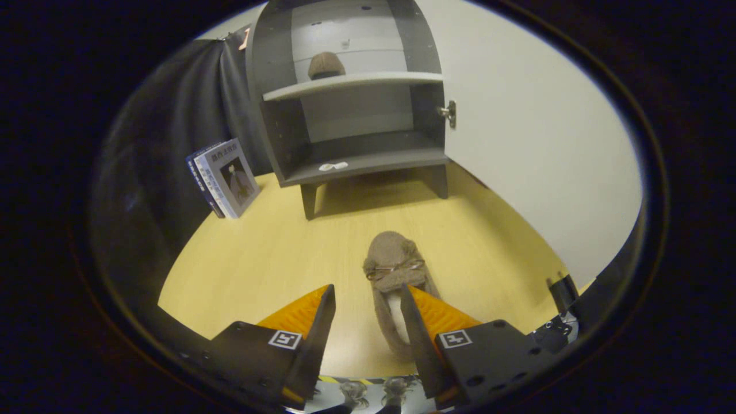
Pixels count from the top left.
Point <276, 234> and point <414, 299>: which is further from the camera?
a: point <276, 234>
b: point <414, 299>
=> a
If you stretched a string from point <315, 134> straight to point <247, 172>, how long would it be?
a: 379 mm
b: 531 mm
c: 270 mm
=> c
So how far is point <261, 148> from point <414, 299>?
a: 483 mm
b: 915 mm
=> b
